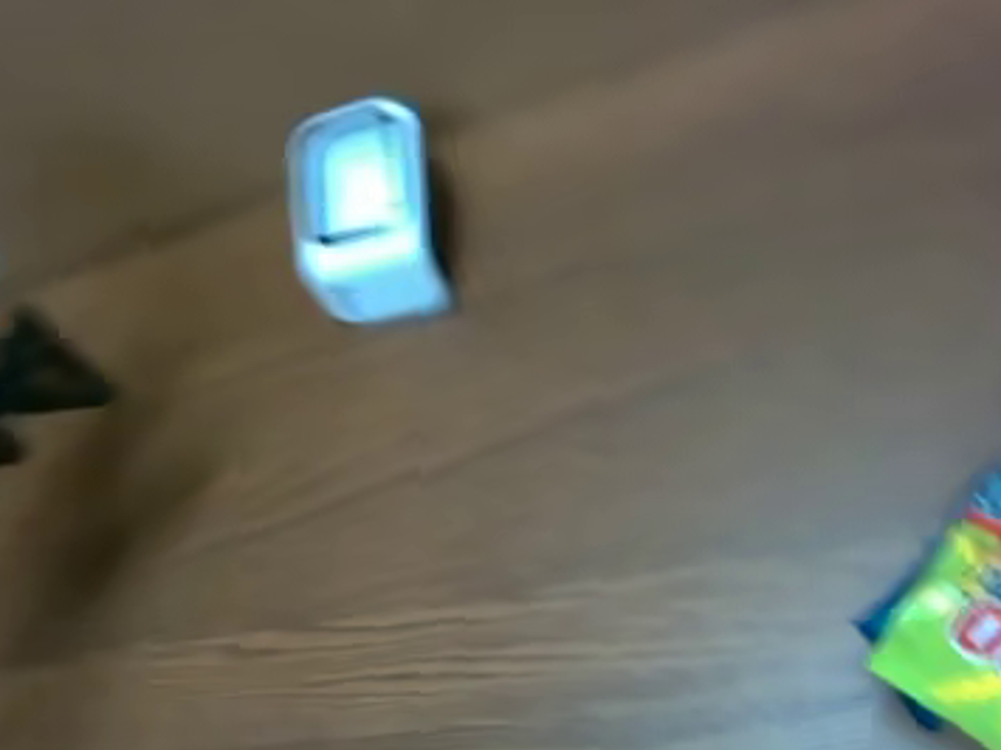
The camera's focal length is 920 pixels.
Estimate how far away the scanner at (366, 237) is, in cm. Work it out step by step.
Real span ≈ 14.4 cm
Edge pixels: (343, 104), (381, 318)
Span in the image = √((381 - 343)² + (318 - 104)²) = 217 px
Depth = focal length × real span / span in the image = 920 × 14.4 / 217 = 61.1 cm
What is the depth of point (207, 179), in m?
0.761
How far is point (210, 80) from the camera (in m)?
0.672
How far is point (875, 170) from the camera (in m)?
0.526
